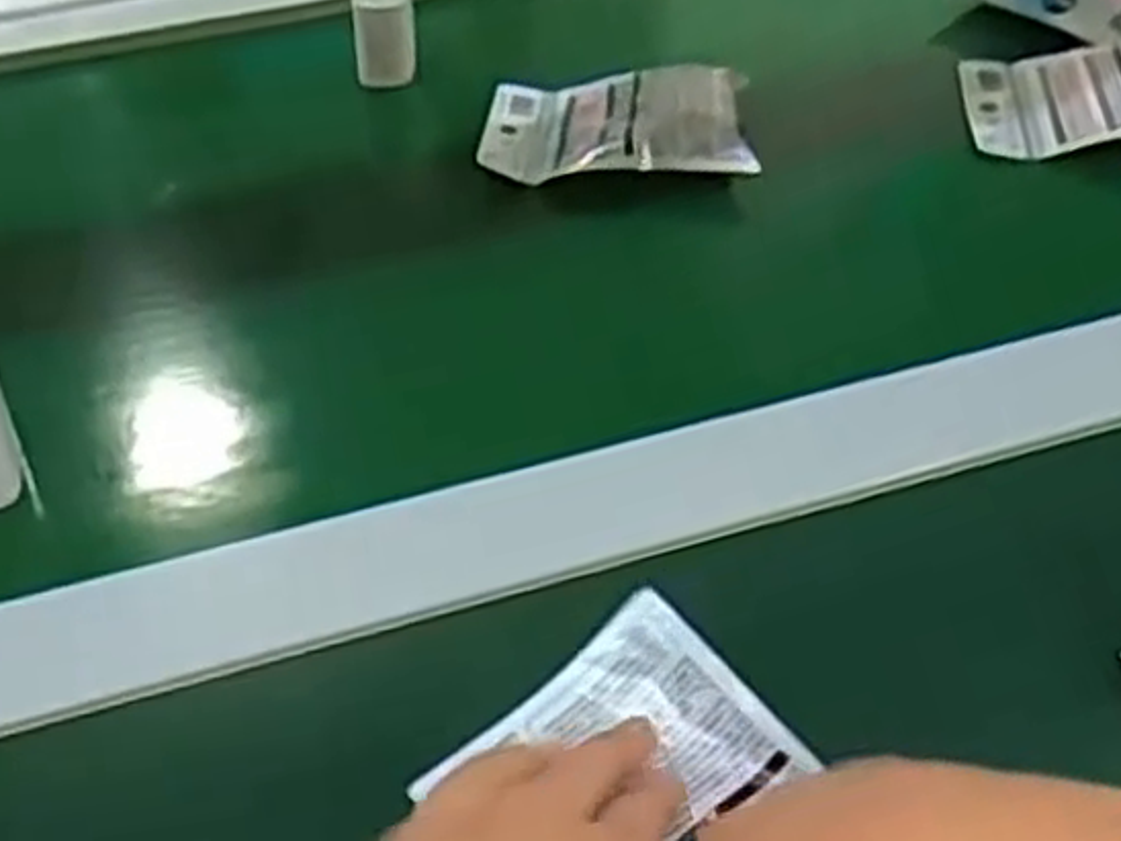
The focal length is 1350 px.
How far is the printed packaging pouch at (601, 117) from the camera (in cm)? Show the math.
Endpoints: (474, 156), (747, 141)
Actual span ≈ 13.6 cm
Span in the image = √((747 − 474)² + (156 − 141)²) = 273 px
Depth = focal length × actual span / span in the image = 1350 × 13.6 / 273 = 67.3 cm
